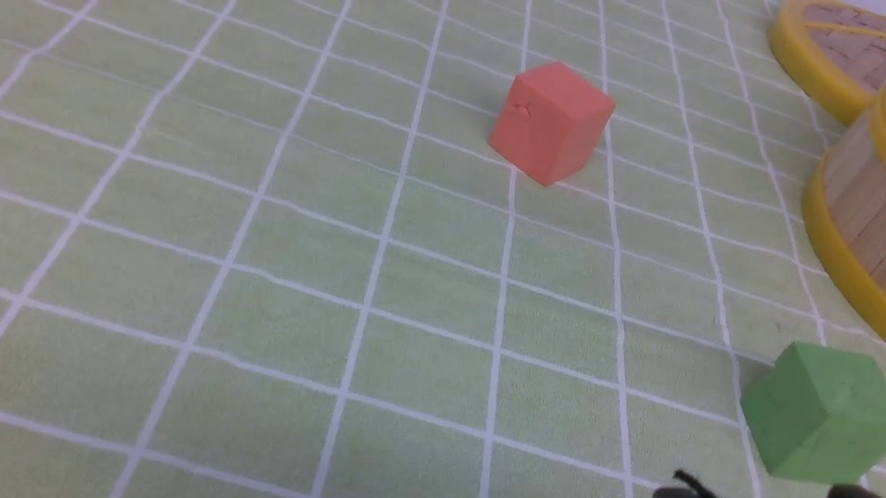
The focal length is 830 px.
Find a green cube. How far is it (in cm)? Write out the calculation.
Pixel: (826, 419)
Endpoints: (757, 449), (884, 378)
Size in pixels = sqrt((884 - 757)^2 + (449 - 378)^2) = 145 px
Physical size: about 4.9 cm
Depth = focal length * physical size / size in pixels = 830 * 4.9 / 145 = 28.0 cm
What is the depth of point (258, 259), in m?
0.281
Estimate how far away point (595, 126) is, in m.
0.364
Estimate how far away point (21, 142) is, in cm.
28.2
